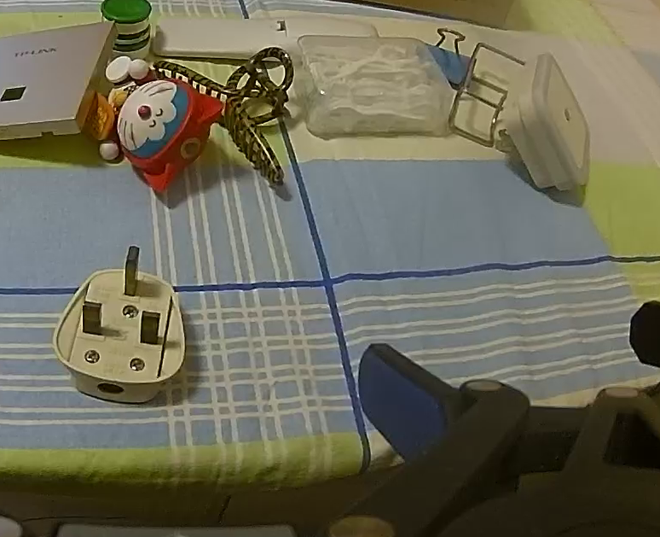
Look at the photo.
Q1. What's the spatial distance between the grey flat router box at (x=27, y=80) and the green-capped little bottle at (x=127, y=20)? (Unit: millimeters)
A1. Around 71 mm, point to point.

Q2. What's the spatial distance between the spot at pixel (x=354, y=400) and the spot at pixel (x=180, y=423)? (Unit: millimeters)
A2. Around 71 mm, point to point.

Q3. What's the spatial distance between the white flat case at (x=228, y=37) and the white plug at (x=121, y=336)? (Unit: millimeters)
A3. Around 220 mm, point to point.

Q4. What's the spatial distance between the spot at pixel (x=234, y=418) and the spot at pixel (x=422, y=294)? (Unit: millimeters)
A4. Around 107 mm, point to point.

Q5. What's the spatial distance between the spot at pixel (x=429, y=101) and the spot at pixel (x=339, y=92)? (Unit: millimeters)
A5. Around 55 mm, point to point.

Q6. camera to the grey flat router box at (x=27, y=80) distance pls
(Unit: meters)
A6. Somewhere near 0.289 m.

